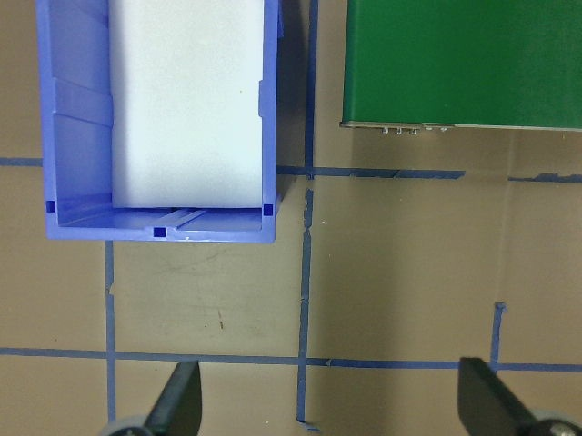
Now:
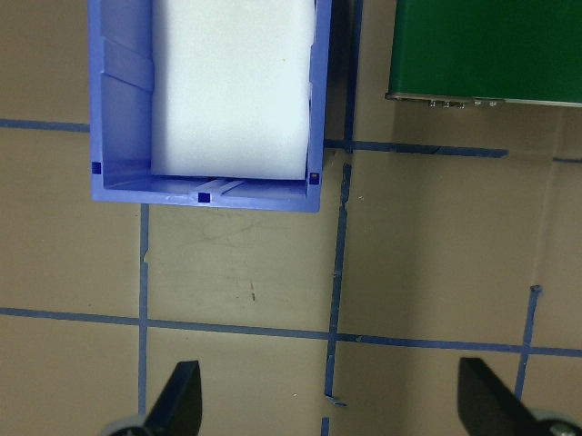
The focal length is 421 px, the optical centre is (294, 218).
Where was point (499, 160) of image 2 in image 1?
[456, 181]
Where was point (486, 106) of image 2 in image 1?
[438, 131]
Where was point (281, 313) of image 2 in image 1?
[250, 340]
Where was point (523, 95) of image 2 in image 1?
[471, 120]
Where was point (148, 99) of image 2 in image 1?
[107, 133]
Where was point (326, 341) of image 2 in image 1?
[296, 367]
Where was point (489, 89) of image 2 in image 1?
[439, 115]
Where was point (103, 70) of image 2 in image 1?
[55, 110]
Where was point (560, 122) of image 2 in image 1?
[513, 142]
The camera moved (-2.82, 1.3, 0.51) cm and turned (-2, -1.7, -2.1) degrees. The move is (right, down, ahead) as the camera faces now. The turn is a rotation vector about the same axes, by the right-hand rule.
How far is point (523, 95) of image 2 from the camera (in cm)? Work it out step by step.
Match in image 1: (471, 120)
Lens distortion: small
With the camera's turn undone = (471, 120) rotated by (2, 1.7, 2.1) degrees = (491, 110)
Shift in x = 491 − 523 = -32 px
Pixels from centre = 491 − 294 = 197 px
Depth = (focal length × move right − pixels from centre × move ahead) ÷ shift = (421 × (-2.82) − 197 × 0.51) ÷ (-32) = (-1187.22 − 100.47) ÷ (-32) = -1287.69 ÷ (-32) = 40.2 cm
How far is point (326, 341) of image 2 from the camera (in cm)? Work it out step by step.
Match in image 1: (296, 367)
Lens distortion: small
With the camera's turn undone = (296, 367) rotated by (2, 1.7, 2.1) degrees = (303, 351)
Shift in x = 303 − 326 = -23 px
Pixels from centre = 303 − 294 = 9 px
Depth = (focal length × move right − pixels from centre × move ahead) ÷ shift = (421 × (-2.82) − 9 × 0.51) ÷ (-23) = (-1187.22 − 4.59) ÷ (-23) = -1191.81 ÷ (-23) = 51.8 cm
